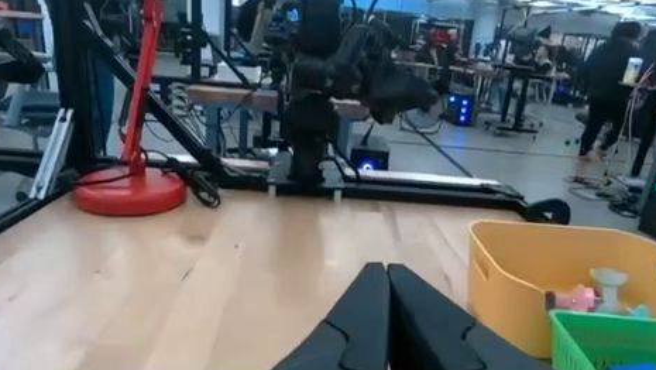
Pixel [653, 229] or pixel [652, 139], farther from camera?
Pixel [652, 139]

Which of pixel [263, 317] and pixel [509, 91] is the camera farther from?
Pixel [509, 91]

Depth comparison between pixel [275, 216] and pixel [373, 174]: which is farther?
Pixel [373, 174]

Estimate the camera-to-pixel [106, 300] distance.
16.9in

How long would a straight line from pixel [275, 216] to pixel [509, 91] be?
204.3in

